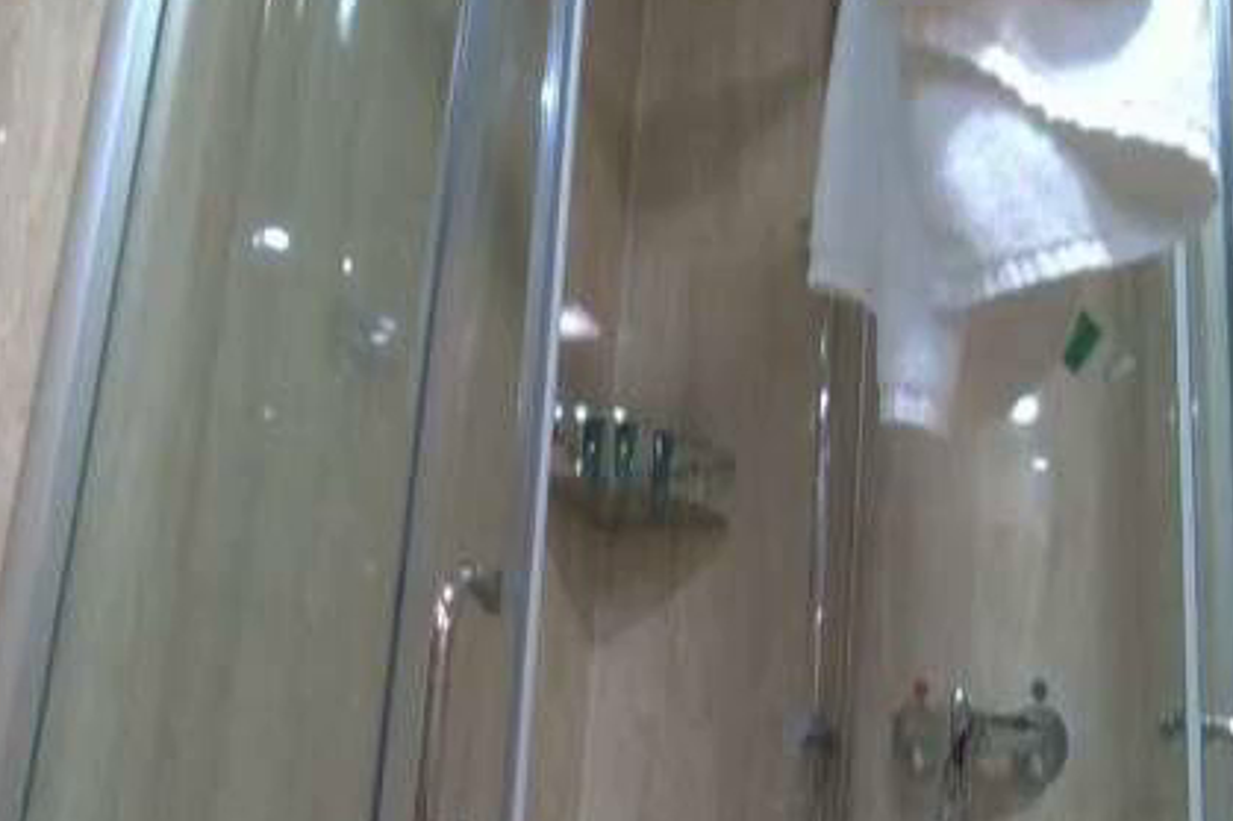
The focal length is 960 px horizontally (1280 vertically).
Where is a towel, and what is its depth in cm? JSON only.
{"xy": [1016, 98], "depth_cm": 53.4}
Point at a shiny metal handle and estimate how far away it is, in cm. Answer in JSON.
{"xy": [469, 581], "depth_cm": 57.4}
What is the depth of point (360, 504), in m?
0.62
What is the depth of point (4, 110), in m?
0.75
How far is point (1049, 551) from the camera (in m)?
1.19
